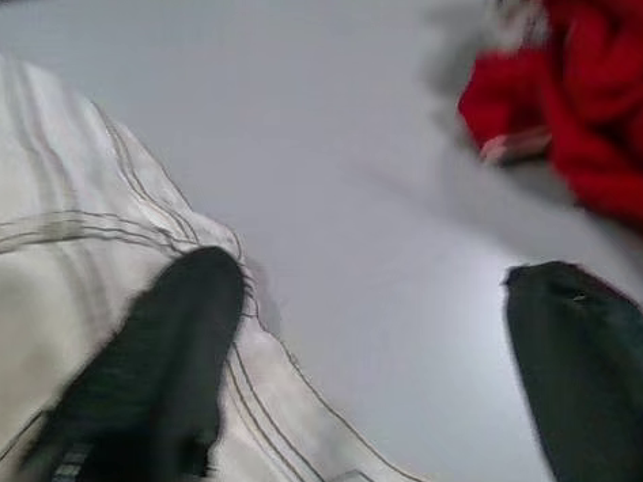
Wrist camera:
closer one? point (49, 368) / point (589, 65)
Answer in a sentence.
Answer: The nearer one is point (49, 368).
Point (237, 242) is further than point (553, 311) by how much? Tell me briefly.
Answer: by 19 cm
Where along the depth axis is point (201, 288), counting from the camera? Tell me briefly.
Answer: 9 cm, roughly.
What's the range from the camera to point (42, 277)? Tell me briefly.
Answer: Maybe 15 cm.
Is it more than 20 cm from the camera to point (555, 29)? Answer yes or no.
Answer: yes
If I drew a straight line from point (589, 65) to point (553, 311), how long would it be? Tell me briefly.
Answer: Close to 21 cm.
